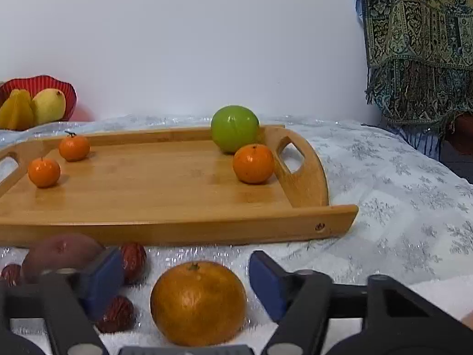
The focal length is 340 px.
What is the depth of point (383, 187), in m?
0.330
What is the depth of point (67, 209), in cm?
30.8
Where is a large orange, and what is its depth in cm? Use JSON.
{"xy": [196, 300], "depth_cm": 16.1}
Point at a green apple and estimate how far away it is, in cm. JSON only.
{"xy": [235, 126], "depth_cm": 39.5}
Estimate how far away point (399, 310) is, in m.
0.072
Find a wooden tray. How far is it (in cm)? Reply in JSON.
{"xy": [150, 186], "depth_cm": 34.6}
